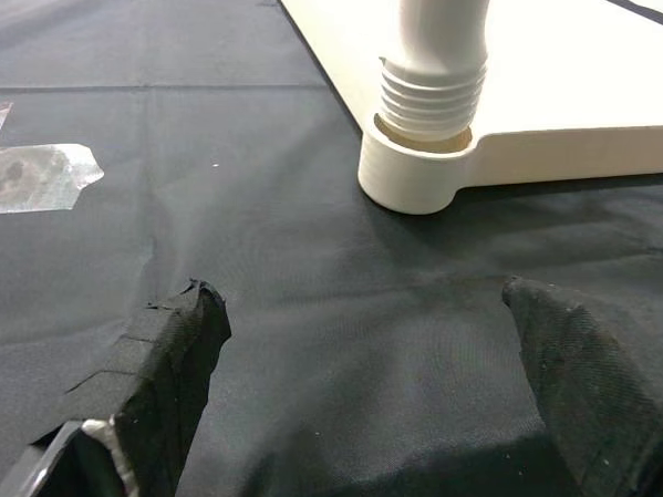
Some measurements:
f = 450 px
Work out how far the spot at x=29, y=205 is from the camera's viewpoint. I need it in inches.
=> 7.3 in from the camera.
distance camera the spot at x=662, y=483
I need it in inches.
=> 2.3 in or so.
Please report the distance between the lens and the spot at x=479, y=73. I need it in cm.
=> 15.7 cm from the camera.
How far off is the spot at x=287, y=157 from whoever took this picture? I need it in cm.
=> Its depth is about 22.6 cm.
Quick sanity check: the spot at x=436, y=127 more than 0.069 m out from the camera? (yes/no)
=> yes
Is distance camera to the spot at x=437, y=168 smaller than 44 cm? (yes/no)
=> yes
